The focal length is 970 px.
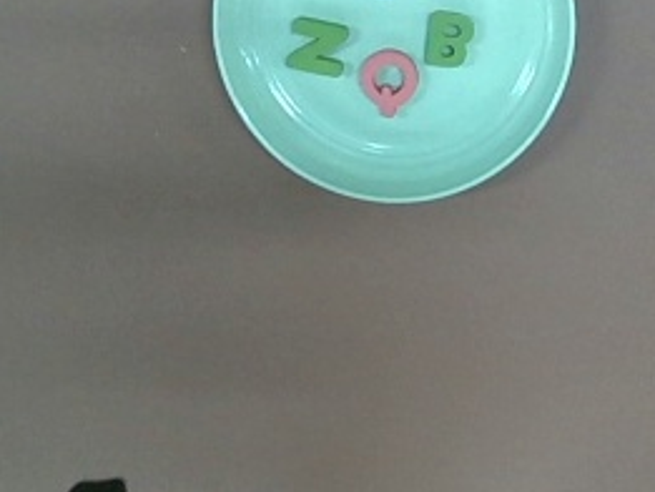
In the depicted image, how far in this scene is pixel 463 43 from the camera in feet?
1.756

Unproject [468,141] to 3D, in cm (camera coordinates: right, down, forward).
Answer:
(8.1, -6.0, 55.2)

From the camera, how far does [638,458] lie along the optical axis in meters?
0.615

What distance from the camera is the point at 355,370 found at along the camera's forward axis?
62.3 centimetres

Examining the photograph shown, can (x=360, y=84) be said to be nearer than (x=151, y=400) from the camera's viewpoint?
Yes

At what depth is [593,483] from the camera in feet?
2.052

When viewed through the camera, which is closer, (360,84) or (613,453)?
(360,84)

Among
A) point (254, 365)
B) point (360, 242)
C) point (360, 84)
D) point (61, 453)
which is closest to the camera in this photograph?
point (360, 84)

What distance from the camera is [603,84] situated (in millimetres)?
537

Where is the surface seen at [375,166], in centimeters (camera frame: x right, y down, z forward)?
(2.8, -4.6, 56.3)

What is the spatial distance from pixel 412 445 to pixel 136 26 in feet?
1.012

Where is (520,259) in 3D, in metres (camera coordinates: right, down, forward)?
(0.117, 0.008, 0.582)

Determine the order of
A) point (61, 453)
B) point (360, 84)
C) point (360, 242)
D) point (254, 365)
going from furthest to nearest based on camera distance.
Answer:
point (61, 453)
point (254, 365)
point (360, 242)
point (360, 84)

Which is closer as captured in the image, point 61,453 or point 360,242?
point 360,242

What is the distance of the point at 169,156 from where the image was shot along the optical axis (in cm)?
59.3

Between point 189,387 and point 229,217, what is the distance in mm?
117

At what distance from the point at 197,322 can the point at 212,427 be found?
73mm

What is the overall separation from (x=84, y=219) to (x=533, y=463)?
31.8 cm

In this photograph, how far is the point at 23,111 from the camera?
0.597 meters

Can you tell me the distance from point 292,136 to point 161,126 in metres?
0.081

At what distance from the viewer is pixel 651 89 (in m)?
0.534

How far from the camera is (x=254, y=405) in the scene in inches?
25.23

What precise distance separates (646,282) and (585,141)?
0.096 metres
